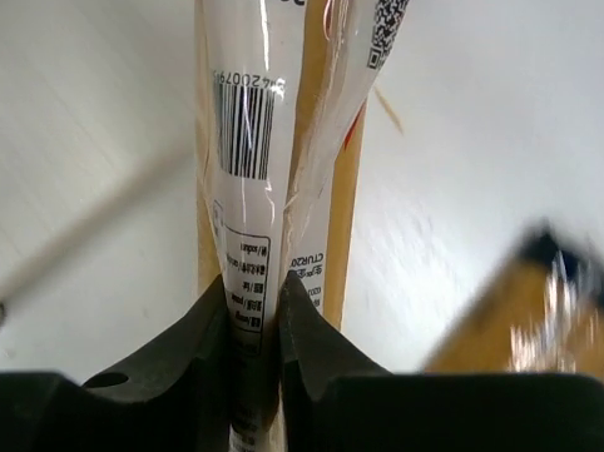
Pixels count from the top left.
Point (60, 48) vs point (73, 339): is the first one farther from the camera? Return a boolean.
false

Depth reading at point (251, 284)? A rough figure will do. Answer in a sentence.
I'd estimate 115 millimetres.

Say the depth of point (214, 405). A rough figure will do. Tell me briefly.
87 millimetres from the camera.

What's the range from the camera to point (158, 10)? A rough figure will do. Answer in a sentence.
It's 234 millimetres away.

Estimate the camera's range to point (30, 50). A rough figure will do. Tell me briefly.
Looks like 231 millimetres.

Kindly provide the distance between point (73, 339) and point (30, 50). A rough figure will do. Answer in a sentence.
I'd say 159 millimetres.

